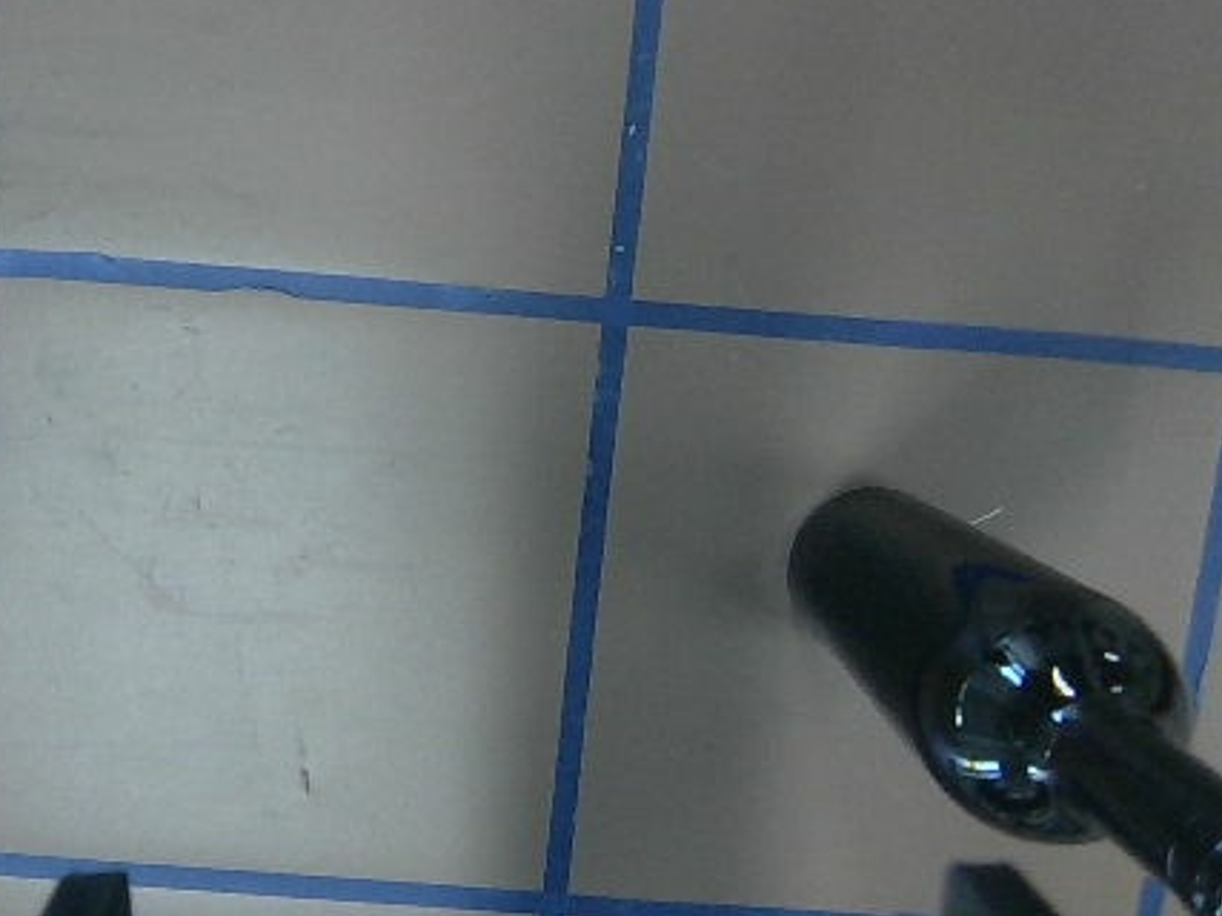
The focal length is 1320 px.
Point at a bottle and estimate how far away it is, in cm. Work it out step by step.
Location: (1037, 697)
Edges: (1012, 832), (1127, 611)
Span in pixels = √((1127 - 1012)² + (832 - 611)²) = 249 px
Real span ≈ 6.7 cm
Depth = focal length · real span / span in pixels = 1320 · 6.7 / 249 = 35.5 cm
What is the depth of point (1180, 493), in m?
0.508
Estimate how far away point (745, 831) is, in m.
0.527
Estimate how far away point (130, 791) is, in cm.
52.2
